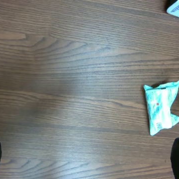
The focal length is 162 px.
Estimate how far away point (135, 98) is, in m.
0.394
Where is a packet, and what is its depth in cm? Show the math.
Pixel: (162, 107)
Edge pixels: (162, 84), (167, 128)
Size in pixels = √((167 − 162)² + (128 − 84)²) = 44 px
Real size ≈ 10.6 cm
Depth = focal length × real size ÷ size in pixels = 162 × 10.6 ÷ 44 = 39.0 cm
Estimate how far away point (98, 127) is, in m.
0.390
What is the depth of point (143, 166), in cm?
42.1
